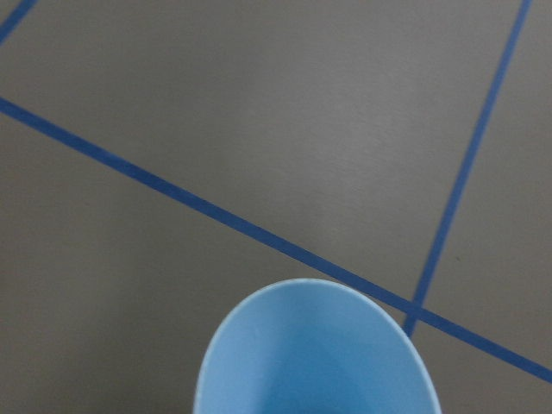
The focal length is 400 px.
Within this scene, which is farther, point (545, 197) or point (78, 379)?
point (545, 197)

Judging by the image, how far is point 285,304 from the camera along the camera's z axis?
0.154 metres

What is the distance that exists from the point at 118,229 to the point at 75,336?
0.256 ft

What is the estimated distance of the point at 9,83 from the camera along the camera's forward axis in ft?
1.012

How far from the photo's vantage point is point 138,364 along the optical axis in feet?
0.895

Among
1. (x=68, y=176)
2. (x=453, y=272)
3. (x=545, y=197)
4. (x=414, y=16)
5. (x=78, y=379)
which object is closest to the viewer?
(x=78, y=379)

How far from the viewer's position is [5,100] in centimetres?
30.4

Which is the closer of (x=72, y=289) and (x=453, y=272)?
(x=72, y=289)

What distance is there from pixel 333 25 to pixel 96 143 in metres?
0.233

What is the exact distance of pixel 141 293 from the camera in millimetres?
284

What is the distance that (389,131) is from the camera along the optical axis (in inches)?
13.66

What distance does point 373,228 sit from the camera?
32.3 cm

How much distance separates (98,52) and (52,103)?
0.057 metres

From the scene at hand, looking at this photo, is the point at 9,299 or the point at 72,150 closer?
the point at 9,299

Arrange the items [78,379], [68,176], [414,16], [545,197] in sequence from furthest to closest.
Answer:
1. [414,16]
2. [545,197]
3. [68,176]
4. [78,379]

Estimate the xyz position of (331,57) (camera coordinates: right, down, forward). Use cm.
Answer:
(5.0, -13.3, 35.7)

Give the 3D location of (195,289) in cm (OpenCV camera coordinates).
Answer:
(-5.9, 6.1, 29.1)

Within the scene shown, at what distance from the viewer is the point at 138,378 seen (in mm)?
271

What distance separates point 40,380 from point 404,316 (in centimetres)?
26.1

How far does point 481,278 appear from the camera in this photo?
1.069 feet

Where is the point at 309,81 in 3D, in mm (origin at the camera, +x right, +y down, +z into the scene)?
(29, -108, 348)

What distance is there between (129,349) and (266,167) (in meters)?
0.167

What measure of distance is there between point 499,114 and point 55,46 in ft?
1.286
